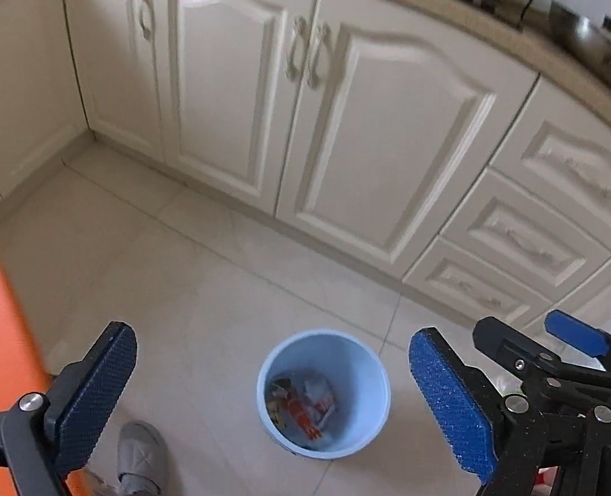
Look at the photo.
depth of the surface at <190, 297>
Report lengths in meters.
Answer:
Around 0.951 m.
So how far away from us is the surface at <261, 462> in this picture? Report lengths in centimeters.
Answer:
Around 74.4 cm.
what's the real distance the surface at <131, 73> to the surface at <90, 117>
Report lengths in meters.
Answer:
Around 0.351 m.
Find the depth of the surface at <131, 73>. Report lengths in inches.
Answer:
Around 34.6 in.
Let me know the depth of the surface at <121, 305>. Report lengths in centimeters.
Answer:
Around 88.9 cm.
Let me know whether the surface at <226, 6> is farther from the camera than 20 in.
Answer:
Yes.
